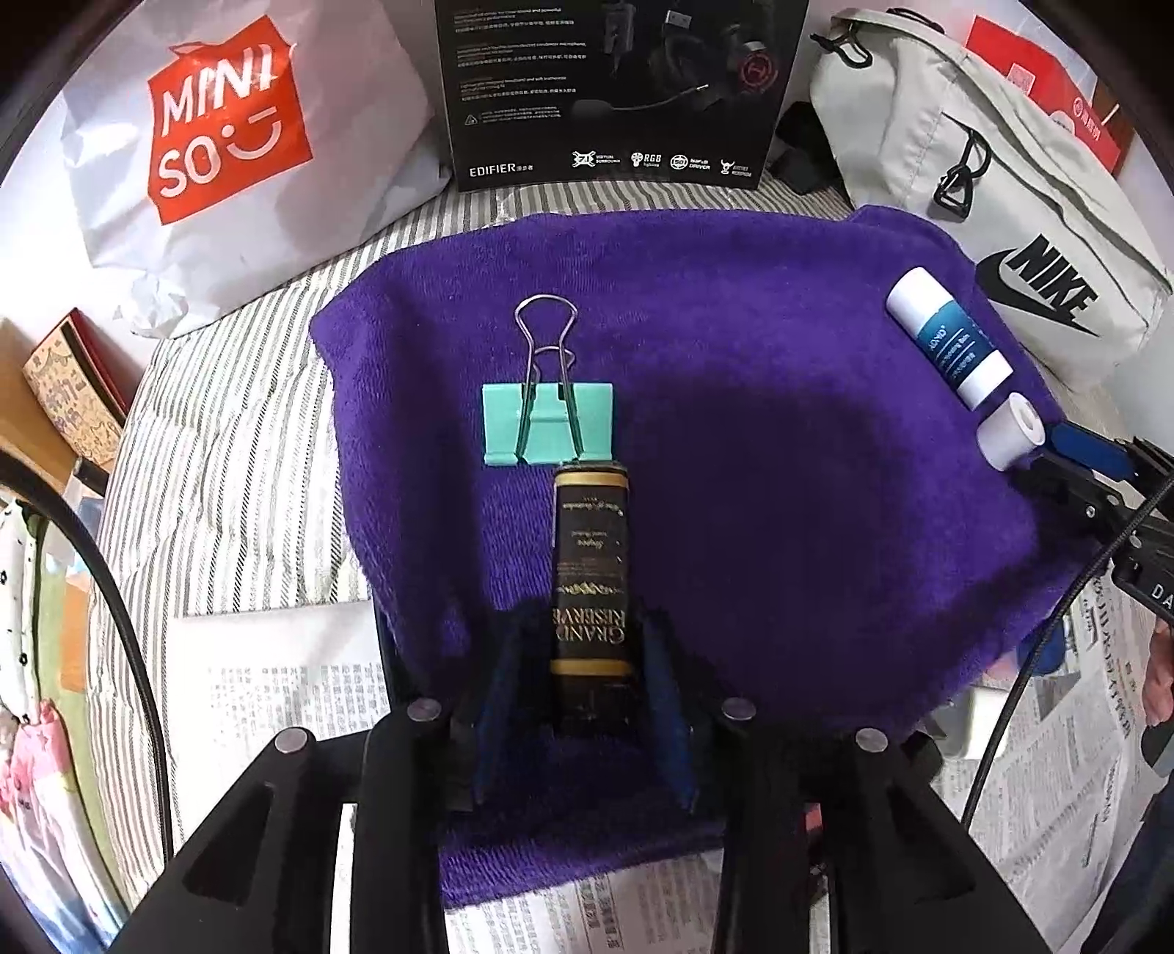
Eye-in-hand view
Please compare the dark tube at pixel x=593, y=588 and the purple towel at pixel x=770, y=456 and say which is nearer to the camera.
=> Looks like the dark tube.
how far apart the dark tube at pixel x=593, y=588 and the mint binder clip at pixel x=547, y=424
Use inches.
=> I'd say 2 inches.
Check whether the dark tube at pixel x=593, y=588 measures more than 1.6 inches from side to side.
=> nope
